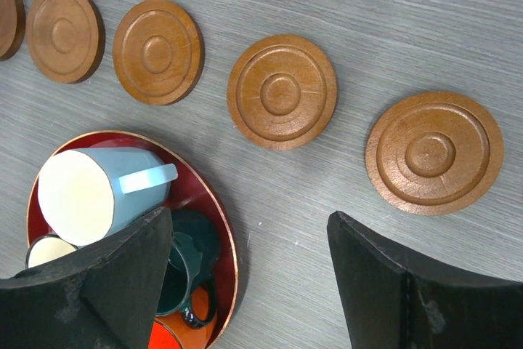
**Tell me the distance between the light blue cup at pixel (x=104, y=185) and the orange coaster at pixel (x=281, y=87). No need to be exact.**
About 18 cm, straight-line.

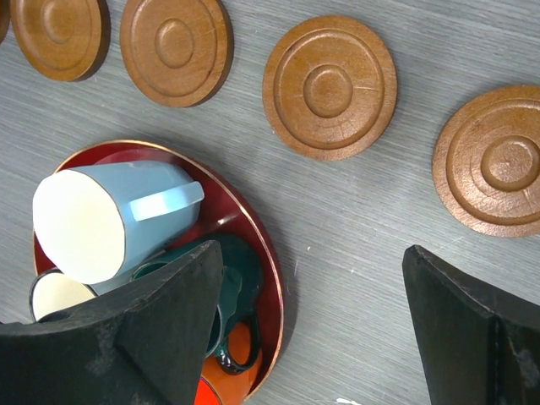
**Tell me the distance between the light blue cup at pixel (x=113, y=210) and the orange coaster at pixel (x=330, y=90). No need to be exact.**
About 18 cm, straight-line.

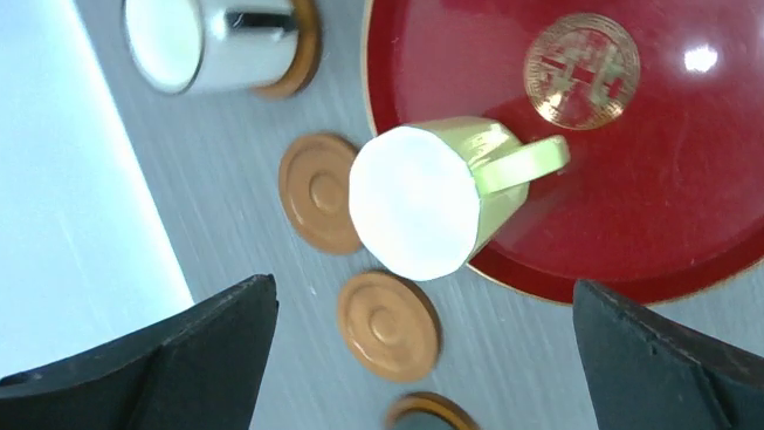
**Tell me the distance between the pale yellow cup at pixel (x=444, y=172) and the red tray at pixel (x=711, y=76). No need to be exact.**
About 16 cm, straight-line.

